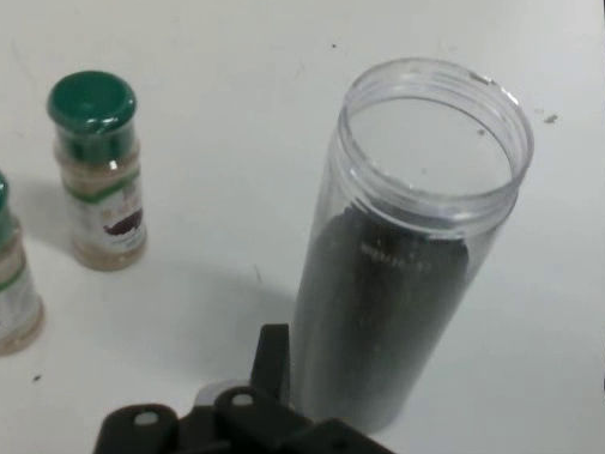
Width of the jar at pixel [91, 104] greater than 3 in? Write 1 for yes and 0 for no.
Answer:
0
